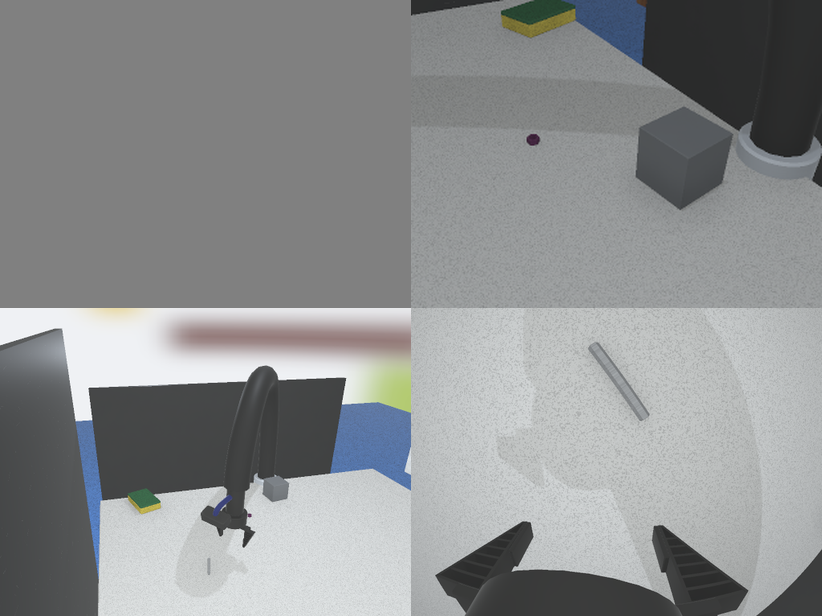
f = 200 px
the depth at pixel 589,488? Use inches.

roughly 5.7 inches

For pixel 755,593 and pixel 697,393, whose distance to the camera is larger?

pixel 755,593

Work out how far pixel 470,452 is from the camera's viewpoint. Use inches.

roughly 5.1 inches

